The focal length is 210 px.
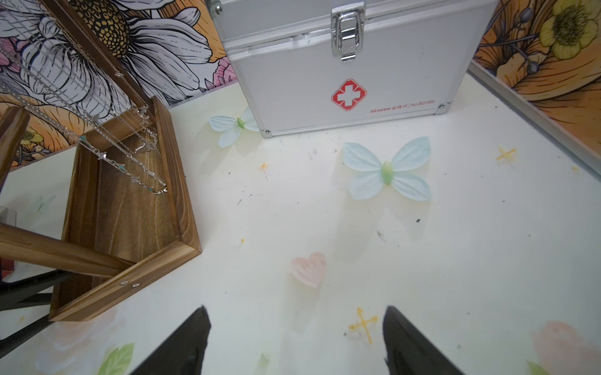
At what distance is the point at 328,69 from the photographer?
23.1cm

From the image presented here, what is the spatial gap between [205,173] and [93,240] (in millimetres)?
174

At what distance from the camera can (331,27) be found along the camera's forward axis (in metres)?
0.198

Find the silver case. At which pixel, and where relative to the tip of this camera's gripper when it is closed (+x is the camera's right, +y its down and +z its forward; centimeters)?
(309, 81), offset (1.6, -17.5, 14.8)

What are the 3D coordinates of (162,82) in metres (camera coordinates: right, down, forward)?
(-0.265, -0.211, 0.420)

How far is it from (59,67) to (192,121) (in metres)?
0.235

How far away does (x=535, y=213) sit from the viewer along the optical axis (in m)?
0.200

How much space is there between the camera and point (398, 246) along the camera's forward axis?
21.2cm

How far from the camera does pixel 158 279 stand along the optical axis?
24.9 cm

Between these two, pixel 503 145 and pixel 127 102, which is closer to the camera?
pixel 503 145

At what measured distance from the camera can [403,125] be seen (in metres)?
0.278

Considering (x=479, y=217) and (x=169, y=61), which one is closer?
(x=479, y=217)

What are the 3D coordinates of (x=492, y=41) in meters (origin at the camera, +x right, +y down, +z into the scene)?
(0.311, -0.227, 0.331)

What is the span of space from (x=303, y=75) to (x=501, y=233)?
0.248 metres

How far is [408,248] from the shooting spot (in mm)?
209

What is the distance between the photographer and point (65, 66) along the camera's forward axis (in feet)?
1.190

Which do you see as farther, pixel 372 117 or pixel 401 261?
pixel 372 117

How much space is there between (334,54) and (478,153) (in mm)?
193
